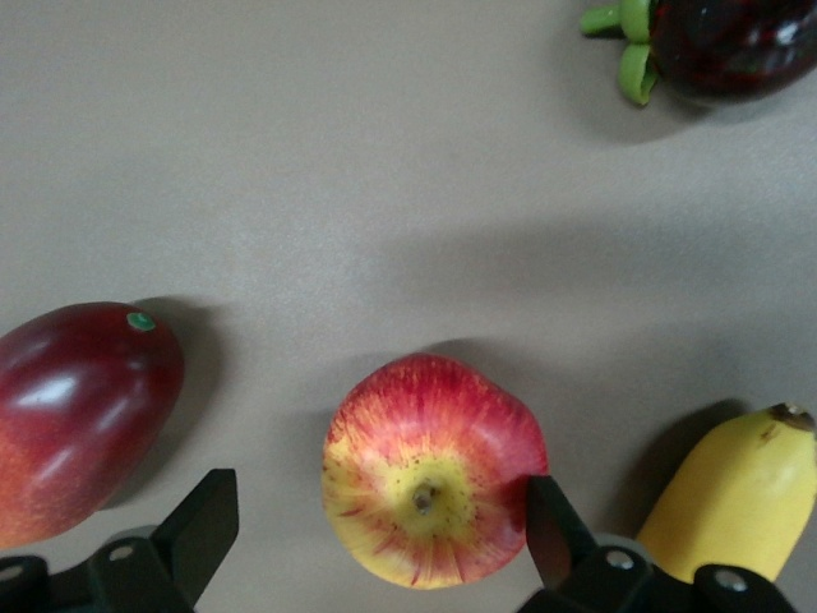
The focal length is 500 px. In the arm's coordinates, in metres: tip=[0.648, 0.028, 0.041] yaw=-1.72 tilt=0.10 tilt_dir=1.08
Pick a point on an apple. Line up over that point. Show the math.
Apple: at (432, 473)
Going straight down, the gripper lands at: (381, 499)
Gap right in the image ≈ 0.019 m
Gap up in the image ≈ 0.016 m
Image right, in the arm's axes = (cos(yaw), sin(yaw)) = (cos(-1.72), sin(-1.72)) = (-0.149, -0.989)
Image up, in the arm's axes = (-sin(yaw), cos(yaw)) = (0.989, -0.149)
Move = gap right * image right + gap up * image up = 0.019 * (-0.149, -0.989) + 0.016 * (0.989, -0.149) = (0.013, -0.021) m
New position = tip + move = (0.648, 0.028) + (0.013, -0.021) = (0.661, 0.007) m
Length of the move = sqrt(0.013^2 + (-0.021)^2) = 0.025 m
Already lined up (within 0.02 m)? 0.025 >= 0.02, so no
